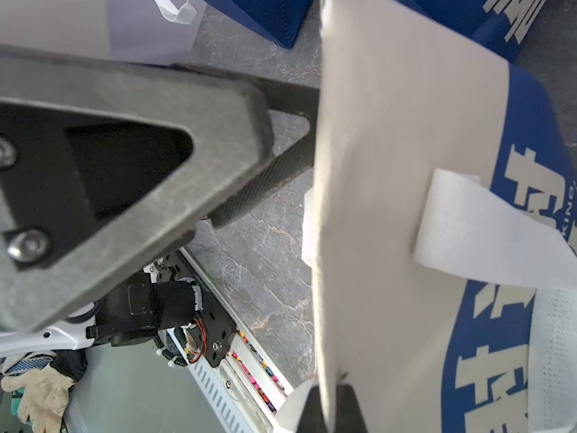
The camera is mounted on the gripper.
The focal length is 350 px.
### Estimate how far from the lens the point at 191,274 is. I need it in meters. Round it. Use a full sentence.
Looking through the camera, the point at 191,274 is about 0.56 m away.

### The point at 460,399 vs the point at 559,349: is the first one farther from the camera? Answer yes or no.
No

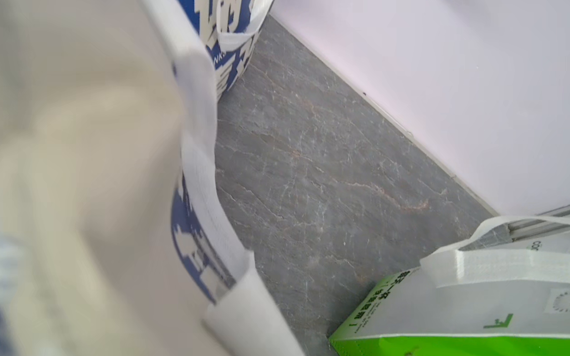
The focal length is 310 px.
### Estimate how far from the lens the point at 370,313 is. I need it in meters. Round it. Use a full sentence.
Looking through the camera, the point at 370,313 is about 0.33 m away.

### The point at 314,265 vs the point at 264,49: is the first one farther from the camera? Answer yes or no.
No

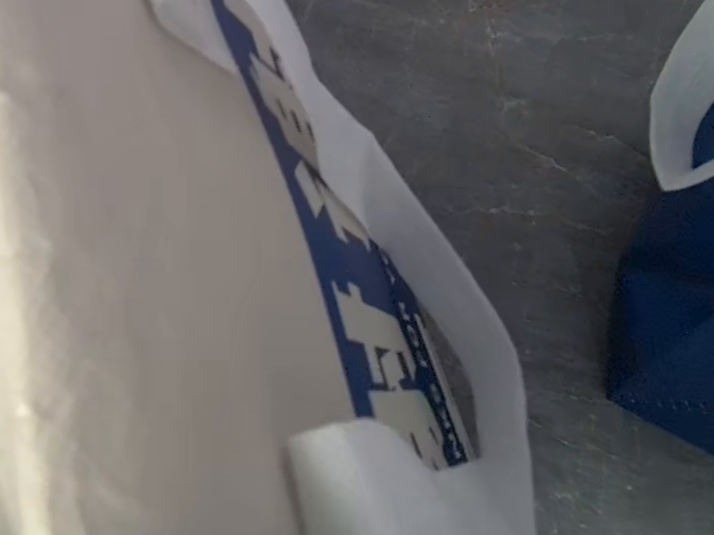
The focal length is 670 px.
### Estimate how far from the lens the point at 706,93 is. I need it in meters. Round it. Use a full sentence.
Looking through the camera, the point at 706,93 is about 0.25 m away.

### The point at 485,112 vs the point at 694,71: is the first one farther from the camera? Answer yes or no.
Yes

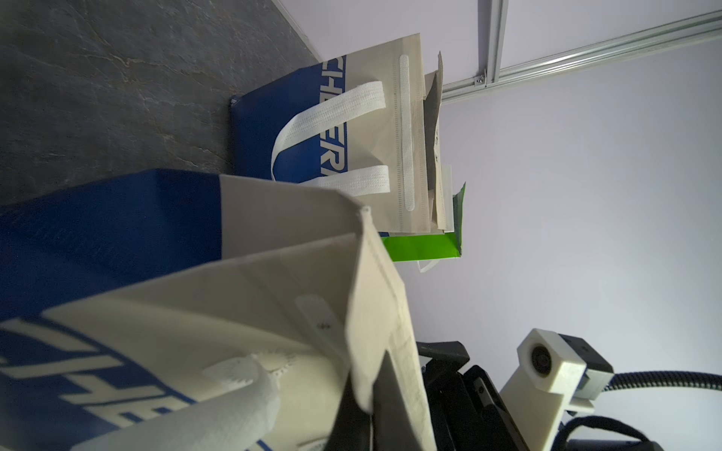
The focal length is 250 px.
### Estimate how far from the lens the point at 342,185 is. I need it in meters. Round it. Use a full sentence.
Looking through the camera, the point at 342,185 is about 0.25 m away.

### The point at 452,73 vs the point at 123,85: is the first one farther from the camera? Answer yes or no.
Yes

